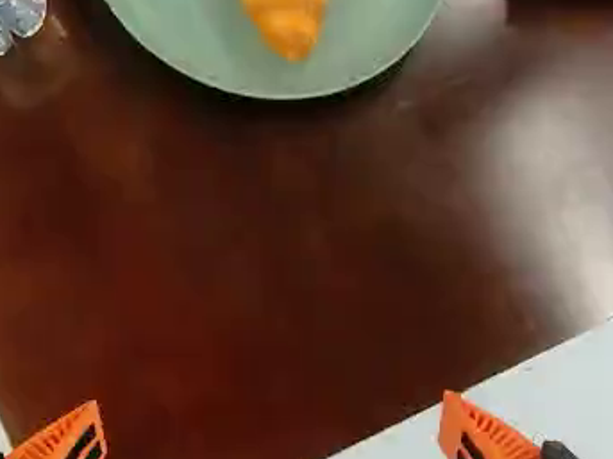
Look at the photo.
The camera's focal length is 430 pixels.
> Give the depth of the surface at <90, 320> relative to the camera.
Approximately 0.264 metres.
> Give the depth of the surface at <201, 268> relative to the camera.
Approximately 0.284 metres.
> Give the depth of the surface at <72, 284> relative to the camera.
Approximately 0.269 metres.
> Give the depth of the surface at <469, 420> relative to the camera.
Approximately 0.148 metres.
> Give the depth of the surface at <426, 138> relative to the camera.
Approximately 0.335 metres.
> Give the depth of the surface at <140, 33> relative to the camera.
Approximately 0.303 metres.
